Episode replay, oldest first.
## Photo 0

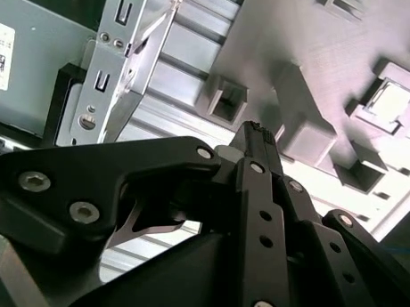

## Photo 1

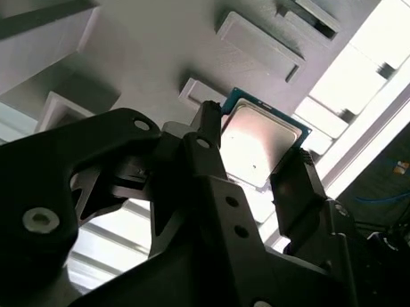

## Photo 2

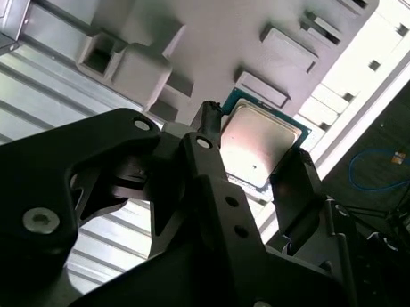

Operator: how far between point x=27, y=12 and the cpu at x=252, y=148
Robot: ~291 mm
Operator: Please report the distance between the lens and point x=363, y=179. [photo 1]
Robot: That's 1265 mm.
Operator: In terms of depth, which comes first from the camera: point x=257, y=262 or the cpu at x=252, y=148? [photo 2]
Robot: Point x=257, y=262 sits closer.
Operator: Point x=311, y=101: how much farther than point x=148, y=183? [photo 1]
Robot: Estimated 133 mm.
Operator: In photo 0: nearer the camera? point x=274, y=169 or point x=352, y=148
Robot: Should be point x=274, y=169.
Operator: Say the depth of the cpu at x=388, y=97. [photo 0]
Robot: I'd say 337 mm.
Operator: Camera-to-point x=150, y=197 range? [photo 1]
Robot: 117 mm or so.
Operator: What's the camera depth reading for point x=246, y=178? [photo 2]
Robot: Roughly 157 mm from the viewpoint.
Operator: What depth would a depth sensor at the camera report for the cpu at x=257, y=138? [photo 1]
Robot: 147 mm or so.
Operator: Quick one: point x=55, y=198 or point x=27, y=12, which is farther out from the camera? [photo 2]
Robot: Point x=27, y=12 is the farther one.
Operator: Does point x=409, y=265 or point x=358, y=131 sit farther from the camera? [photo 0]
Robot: Farther: point x=409, y=265
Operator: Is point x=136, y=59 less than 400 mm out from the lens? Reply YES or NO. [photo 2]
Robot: YES.
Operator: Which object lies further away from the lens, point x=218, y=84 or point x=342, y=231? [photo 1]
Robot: I think point x=218, y=84.
